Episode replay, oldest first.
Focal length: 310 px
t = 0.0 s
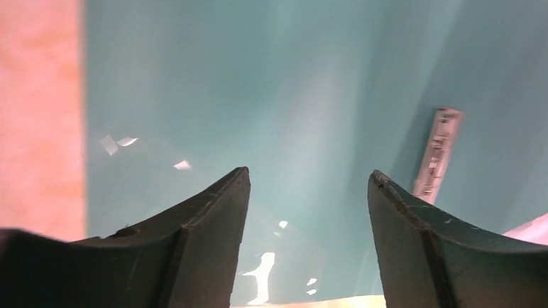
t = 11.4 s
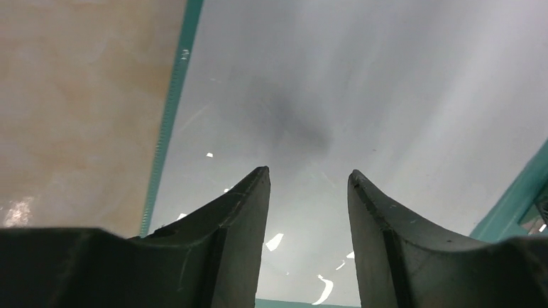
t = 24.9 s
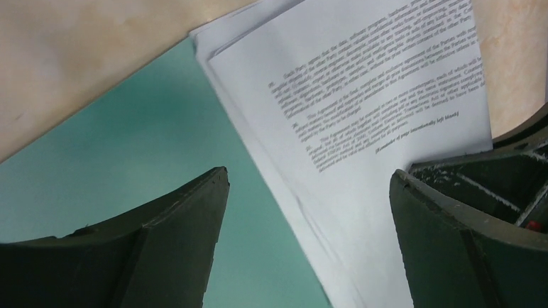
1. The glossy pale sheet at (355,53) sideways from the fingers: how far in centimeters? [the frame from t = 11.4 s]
2.4 right
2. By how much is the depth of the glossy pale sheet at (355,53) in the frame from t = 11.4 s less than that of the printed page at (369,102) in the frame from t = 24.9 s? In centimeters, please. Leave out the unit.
8.3
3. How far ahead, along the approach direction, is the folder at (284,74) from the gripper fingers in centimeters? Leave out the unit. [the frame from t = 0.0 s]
9.5
